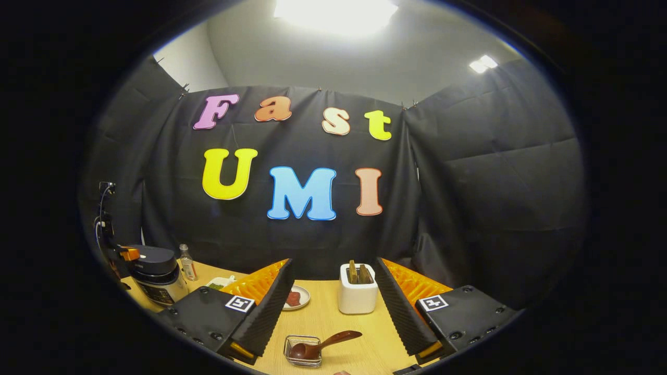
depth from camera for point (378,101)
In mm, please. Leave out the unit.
1258
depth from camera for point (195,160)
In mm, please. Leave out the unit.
748
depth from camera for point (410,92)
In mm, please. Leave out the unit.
1845
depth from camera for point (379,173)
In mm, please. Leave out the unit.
1078
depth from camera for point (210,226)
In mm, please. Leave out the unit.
731
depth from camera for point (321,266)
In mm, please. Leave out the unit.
876
